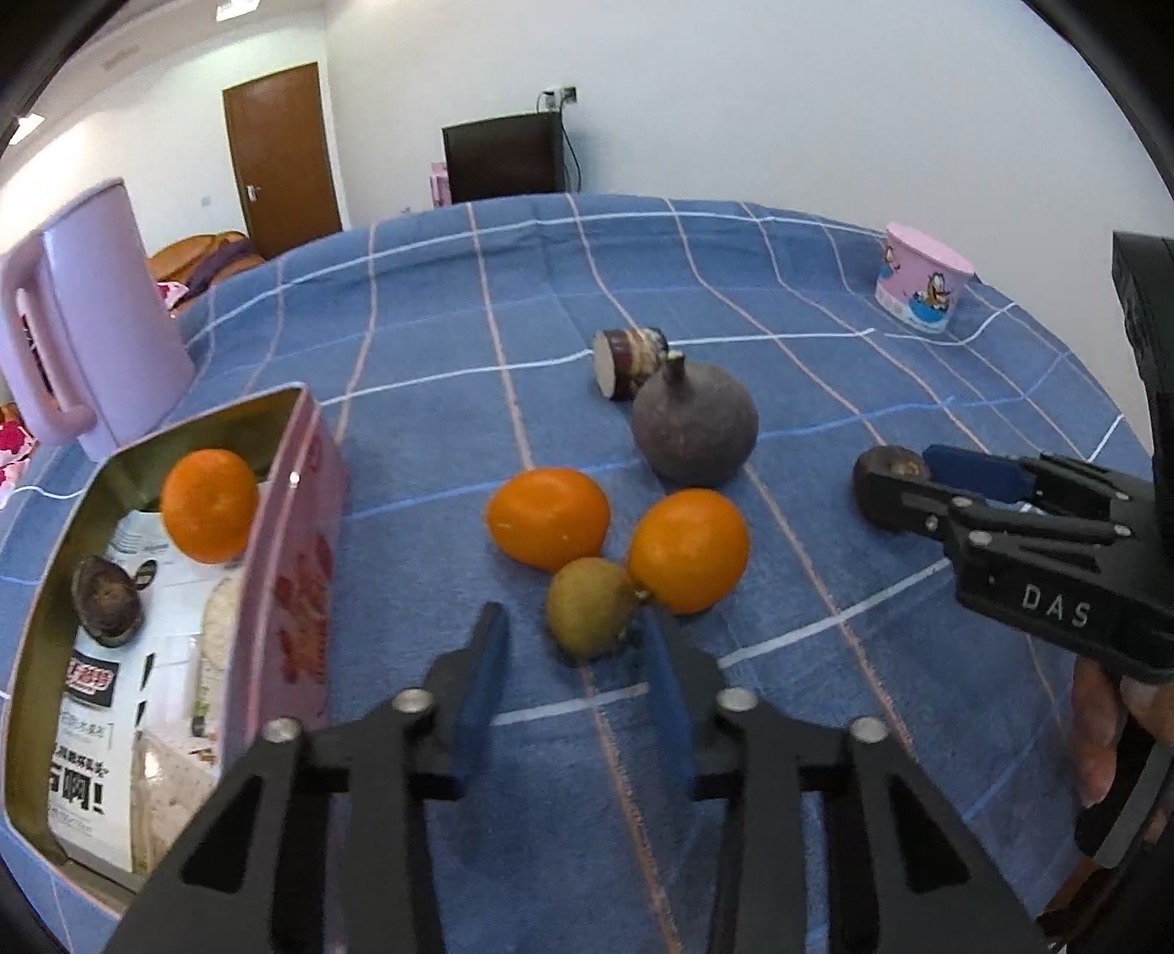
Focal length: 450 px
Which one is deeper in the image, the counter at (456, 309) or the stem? The counter.
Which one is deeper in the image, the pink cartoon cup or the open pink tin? The pink cartoon cup.
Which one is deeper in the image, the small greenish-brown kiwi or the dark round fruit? The dark round fruit.
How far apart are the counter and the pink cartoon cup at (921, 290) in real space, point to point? 41.0 cm.
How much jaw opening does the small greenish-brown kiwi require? 2.8 cm.
